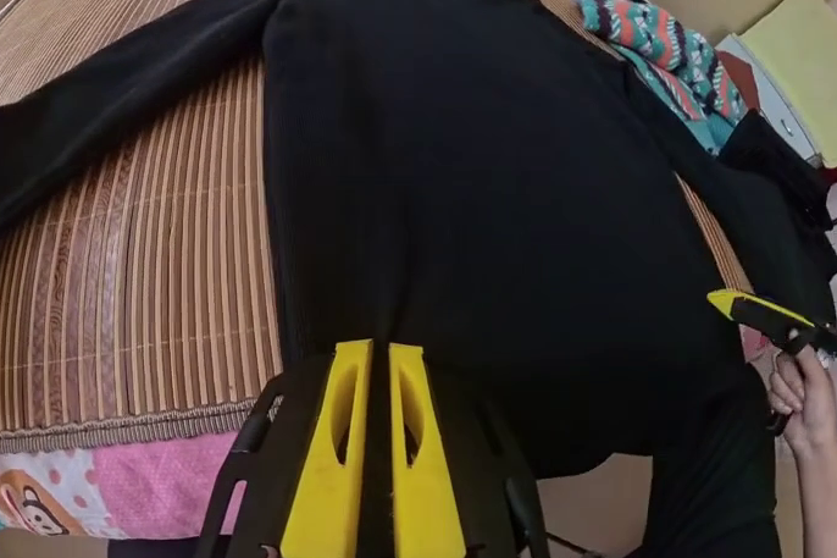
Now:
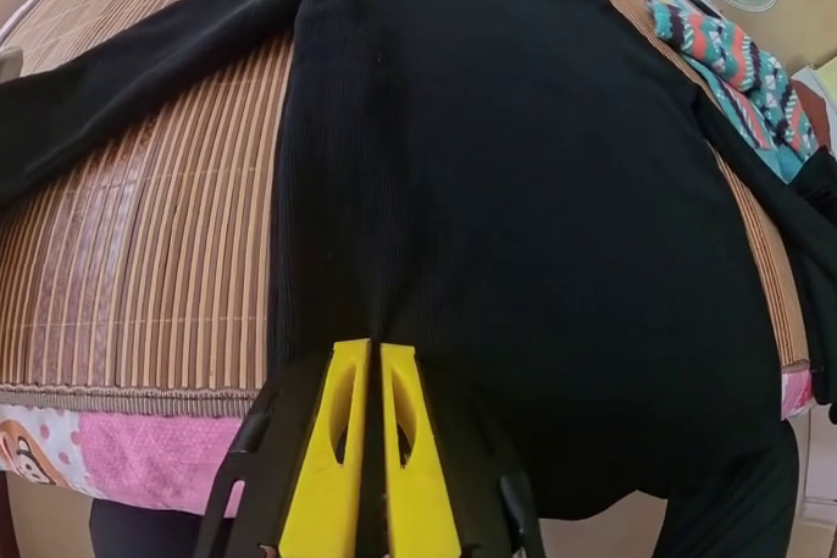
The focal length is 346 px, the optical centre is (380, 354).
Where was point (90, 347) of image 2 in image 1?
[97, 379]
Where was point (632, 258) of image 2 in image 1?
[595, 235]
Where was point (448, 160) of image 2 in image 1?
[425, 164]
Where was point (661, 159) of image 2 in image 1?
[608, 143]
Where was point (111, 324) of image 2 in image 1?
[117, 352]
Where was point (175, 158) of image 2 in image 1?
[160, 181]
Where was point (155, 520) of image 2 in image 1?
[183, 550]
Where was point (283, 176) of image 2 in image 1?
[278, 190]
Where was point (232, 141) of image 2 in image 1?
[217, 161]
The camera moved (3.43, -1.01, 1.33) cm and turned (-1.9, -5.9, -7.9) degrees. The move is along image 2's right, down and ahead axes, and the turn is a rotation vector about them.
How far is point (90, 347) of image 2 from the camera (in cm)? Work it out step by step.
Match in image 1: (97, 379)
Lens distortion: too large to triangulate
Estimated depth: about 20.3 cm
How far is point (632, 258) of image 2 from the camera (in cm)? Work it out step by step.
Match in image 1: (595, 235)
Lens distortion: too large to triangulate
Estimated depth: about 25.6 cm
